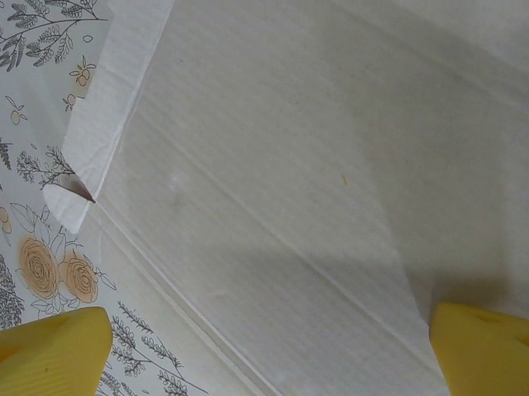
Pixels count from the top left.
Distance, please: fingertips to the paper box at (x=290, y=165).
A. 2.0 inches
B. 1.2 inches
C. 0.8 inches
A. 2.0 inches
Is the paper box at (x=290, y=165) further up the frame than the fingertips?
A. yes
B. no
A. yes
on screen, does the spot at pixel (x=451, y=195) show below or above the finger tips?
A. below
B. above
B. above
